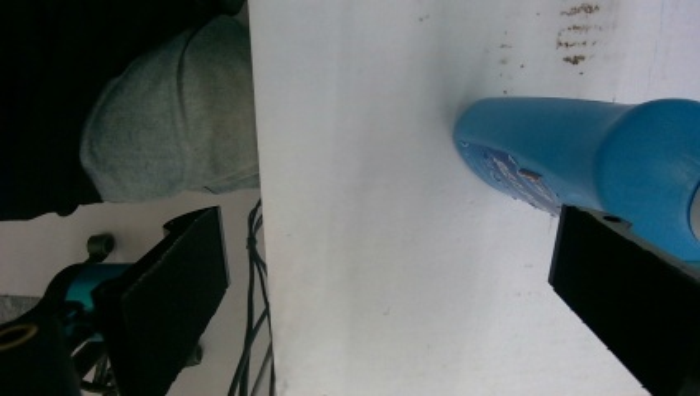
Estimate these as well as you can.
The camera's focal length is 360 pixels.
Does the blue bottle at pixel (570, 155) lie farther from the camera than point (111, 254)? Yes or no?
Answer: No
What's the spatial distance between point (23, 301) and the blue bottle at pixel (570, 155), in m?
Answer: Around 1.269 metres
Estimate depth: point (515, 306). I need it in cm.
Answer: Around 31.4 centimetres
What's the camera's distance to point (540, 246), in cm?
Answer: Around 30.2 centimetres
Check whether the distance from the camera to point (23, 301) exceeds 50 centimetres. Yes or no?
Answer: Yes
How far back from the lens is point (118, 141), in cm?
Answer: Around 34.0 centimetres
